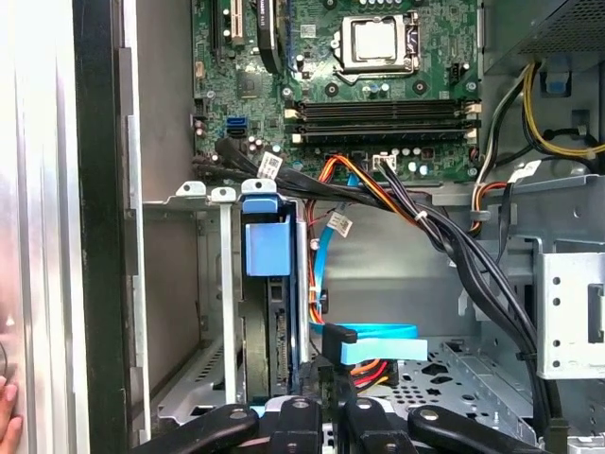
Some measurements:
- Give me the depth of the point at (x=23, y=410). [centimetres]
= 36.0
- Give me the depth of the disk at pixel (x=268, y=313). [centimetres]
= 19.3
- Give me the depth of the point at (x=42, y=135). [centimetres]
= 35.0
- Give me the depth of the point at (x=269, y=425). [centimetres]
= 10.8
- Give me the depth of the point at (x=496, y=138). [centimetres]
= 31.6
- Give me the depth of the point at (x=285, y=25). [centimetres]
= 29.2
